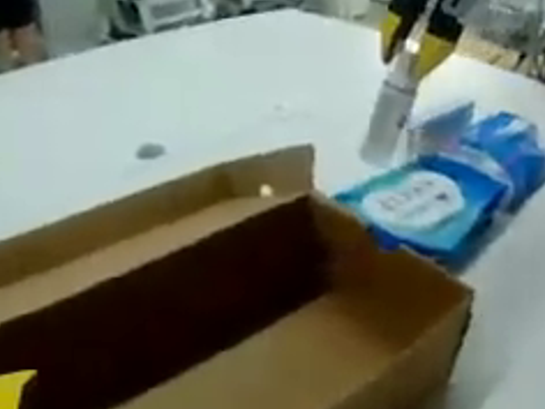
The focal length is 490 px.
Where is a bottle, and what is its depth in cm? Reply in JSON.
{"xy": [400, 86], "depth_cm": 42.9}
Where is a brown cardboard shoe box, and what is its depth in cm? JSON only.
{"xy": [215, 326], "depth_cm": 34.7}
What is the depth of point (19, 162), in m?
0.58
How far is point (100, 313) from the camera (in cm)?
28.2
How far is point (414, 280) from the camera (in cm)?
31.0
